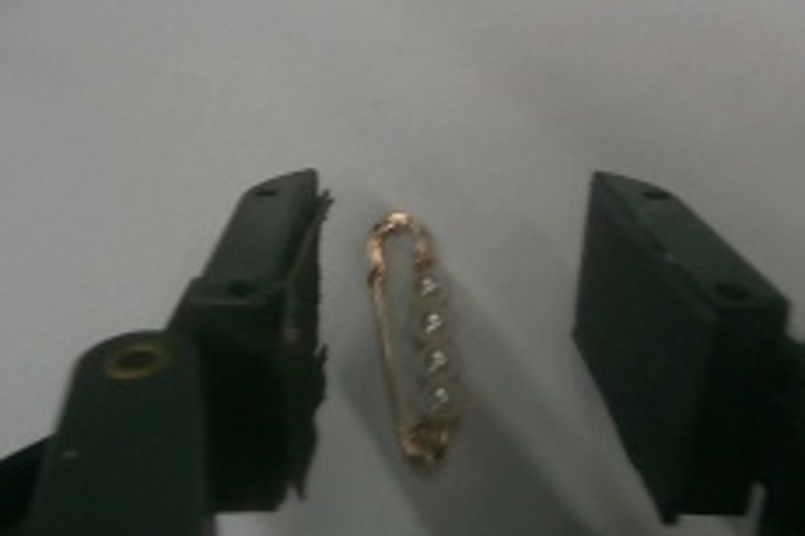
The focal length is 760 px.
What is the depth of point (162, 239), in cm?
13.7
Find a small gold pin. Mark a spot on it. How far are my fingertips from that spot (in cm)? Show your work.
Where the fingertips would meet: at (437, 239), depth: about 11.2 cm
Small gold pin: at (414, 338), depth: about 11.9 cm
Forward = object depth - fingertip depth = 11.9 - 11.2 = 0.7 cm
Right of the fingertips: about -0.3 cm
Down from the fingertips: about 1.6 cm
Straight-line distance = sqrt(forward^2 + right^2 + down^2) = sqrt(0.7^2 + (-0.3)^2 + 1.6^2) = 1.8 cm
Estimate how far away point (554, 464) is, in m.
0.11
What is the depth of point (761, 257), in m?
0.11
